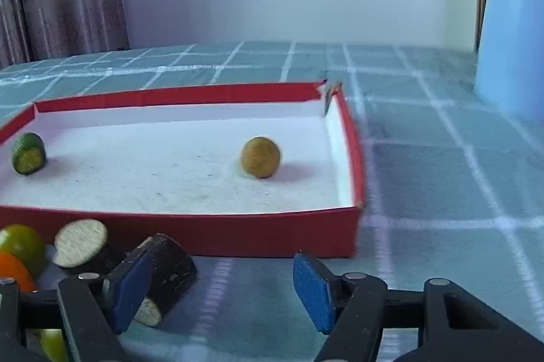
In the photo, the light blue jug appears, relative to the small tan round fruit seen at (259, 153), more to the right.
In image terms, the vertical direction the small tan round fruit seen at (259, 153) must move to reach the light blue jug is up.
